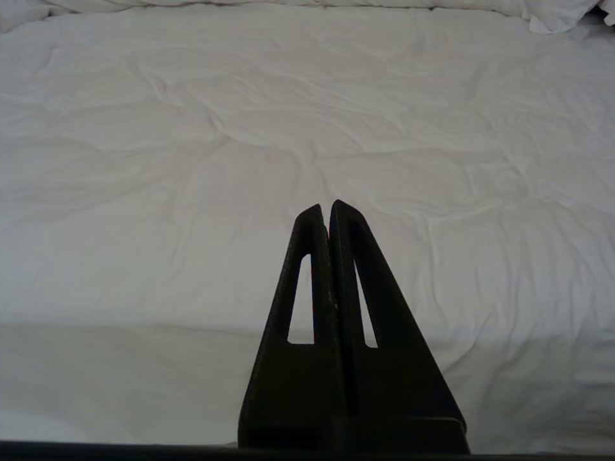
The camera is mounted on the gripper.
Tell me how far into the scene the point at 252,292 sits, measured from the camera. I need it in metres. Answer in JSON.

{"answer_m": 0.442}

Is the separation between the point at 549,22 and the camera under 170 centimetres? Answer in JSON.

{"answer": true}

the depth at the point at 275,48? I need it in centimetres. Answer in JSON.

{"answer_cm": 96.8}

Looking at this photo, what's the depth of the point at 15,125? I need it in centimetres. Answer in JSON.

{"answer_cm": 68.9}

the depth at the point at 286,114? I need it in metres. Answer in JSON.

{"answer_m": 0.724}

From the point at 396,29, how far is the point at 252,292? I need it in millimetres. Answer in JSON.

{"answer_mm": 887}

